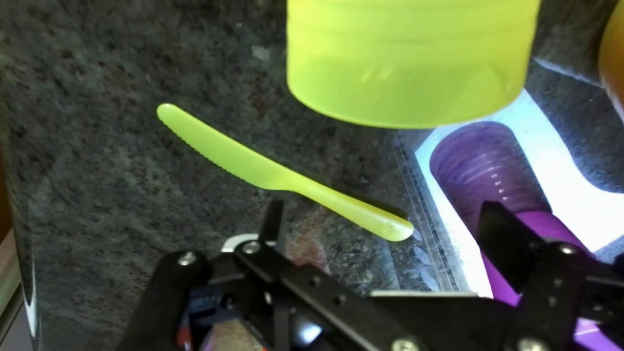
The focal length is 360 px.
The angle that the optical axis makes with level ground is 46°.
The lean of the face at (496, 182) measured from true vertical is 90°.
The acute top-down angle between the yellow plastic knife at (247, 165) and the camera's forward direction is 51°.
